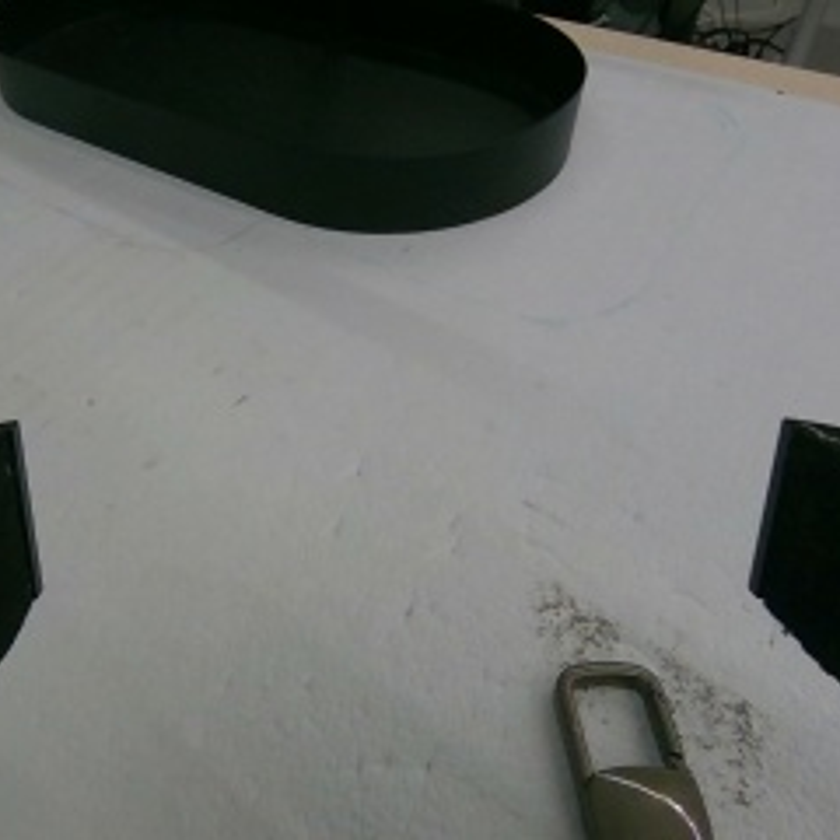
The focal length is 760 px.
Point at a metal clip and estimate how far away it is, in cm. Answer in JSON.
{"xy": [638, 799], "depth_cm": 13.7}
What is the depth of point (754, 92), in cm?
33.3
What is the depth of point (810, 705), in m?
0.152
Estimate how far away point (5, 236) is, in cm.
28.4
